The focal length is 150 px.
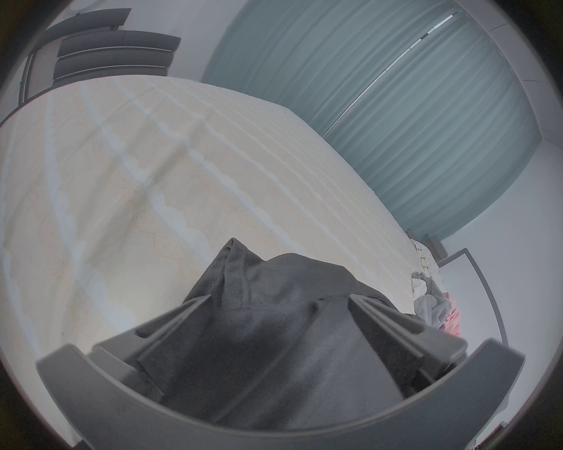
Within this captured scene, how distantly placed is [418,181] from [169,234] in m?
1.704

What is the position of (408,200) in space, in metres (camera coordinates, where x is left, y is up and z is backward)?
(-1.228, 0.233, -1.198)

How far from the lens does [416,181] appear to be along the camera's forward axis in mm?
1074

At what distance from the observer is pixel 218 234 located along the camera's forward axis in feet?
0.411

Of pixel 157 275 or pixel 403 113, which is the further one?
pixel 403 113

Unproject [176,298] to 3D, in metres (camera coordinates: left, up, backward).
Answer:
(0.067, -0.047, -0.080)

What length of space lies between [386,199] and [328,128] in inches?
33.70

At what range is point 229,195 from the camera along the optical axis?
6.15 inches

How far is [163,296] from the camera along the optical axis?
7.5cm

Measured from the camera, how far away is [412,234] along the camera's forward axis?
132.6cm

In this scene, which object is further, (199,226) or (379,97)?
(379,97)

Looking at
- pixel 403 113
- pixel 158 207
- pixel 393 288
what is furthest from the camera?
pixel 403 113

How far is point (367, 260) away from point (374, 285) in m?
0.052

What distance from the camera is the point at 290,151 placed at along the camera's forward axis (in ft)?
1.149

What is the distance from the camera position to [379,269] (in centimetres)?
29.2

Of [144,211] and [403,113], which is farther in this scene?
[403,113]

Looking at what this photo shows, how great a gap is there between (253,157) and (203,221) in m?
0.156

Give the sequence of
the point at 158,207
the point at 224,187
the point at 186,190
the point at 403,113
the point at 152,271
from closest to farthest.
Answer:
the point at 152,271
the point at 158,207
the point at 186,190
the point at 224,187
the point at 403,113

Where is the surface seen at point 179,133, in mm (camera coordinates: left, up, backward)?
(135, 122, -161)

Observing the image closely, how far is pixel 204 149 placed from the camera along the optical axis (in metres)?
0.173

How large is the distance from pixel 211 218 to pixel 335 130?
4.677ft

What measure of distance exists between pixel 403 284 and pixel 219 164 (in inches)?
21.44

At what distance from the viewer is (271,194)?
0.205m
